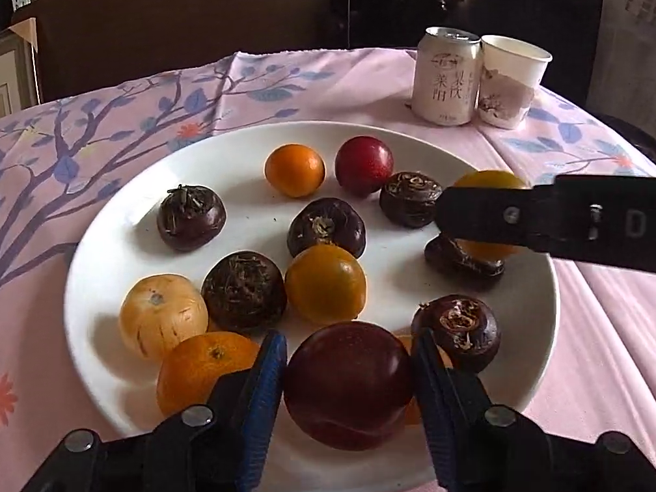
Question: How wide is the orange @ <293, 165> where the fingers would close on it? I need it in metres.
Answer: about 0.038 m

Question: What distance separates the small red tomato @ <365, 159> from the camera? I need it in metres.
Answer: about 0.252 m

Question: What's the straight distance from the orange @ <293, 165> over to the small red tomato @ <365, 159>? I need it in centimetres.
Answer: about 4.6 cm

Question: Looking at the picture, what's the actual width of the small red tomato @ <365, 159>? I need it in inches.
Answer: about 1.4 in

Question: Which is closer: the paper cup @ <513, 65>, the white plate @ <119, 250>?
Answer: the white plate

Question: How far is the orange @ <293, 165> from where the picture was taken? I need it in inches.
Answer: about 9.7 in

